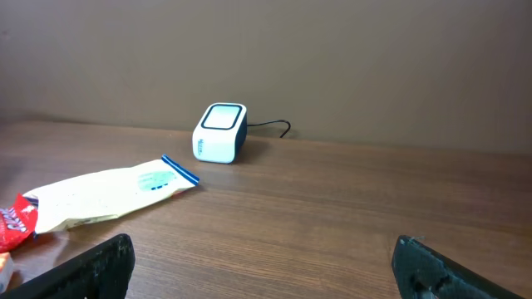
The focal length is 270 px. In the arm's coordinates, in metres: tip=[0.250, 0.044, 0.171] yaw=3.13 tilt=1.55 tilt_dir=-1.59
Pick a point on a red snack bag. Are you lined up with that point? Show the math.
Red snack bag: at (19, 216)
Where the gripper would land if it went straight down: below the image
Offset right in the image ≈ -0.334 m
Offset up in the image ≈ 0.215 m
Image right, in the arm's axes = (cos(yaw), sin(yaw)) = (cos(3.13), sin(3.13)) = (-1.000, 0.012)
Image up, in the arm's axes = (-sin(yaw), cos(yaw)) = (-0.012, -1.000)
Move = offset right · image right + offset up · image up = -0.334 · (-1.000, 0.012) + 0.215 · (-0.012, -1.000) = (0.331, -0.219) m
New position = tip + move = (0.250, 0.044) + (0.331, -0.219) = (0.581, -0.175) m
Length of the move = √(0.331² + (-0.219)²) = 0.397 m
Lined up (within 0.02 m)? 0.397 ≥ 0.02, so no
